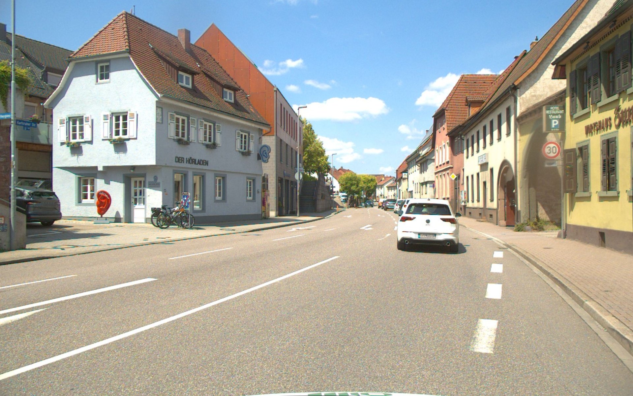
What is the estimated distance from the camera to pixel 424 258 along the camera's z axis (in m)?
13.5

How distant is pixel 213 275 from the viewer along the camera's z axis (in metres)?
10.3

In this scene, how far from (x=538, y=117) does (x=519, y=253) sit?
8.78m

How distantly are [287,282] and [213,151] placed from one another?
67.8 feet

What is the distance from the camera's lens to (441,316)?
278 inches

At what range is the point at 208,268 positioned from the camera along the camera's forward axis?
1139 cm

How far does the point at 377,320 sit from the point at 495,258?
316 inches

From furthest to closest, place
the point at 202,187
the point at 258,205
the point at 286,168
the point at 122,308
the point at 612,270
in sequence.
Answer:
the point at 286,168, the point at 258,205, the point at 202,187, the point at 612,270, the point at 122,308

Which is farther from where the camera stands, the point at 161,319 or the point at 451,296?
the point at 451,296

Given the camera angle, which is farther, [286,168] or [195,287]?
[286,168]

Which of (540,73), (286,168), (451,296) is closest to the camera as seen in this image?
(451,296)

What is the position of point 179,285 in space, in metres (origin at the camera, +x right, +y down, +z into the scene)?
(-2.41, 1.48, 9.04)

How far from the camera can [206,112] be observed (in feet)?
90.7

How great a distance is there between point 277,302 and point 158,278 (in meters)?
3.20

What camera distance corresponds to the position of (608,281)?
9.27 meters

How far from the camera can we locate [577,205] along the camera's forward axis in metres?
17.5

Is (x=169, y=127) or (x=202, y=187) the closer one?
(x=169, y=127)

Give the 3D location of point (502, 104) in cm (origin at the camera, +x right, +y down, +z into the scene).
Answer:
(920, -438, 2705)

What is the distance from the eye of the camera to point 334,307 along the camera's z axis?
7.49 m

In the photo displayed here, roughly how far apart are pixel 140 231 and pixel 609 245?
57.9 ft

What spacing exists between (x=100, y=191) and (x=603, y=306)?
950 inches

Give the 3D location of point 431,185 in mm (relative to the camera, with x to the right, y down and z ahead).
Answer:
(12719, -1012, 61575)

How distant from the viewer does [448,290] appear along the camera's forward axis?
29.2 ft
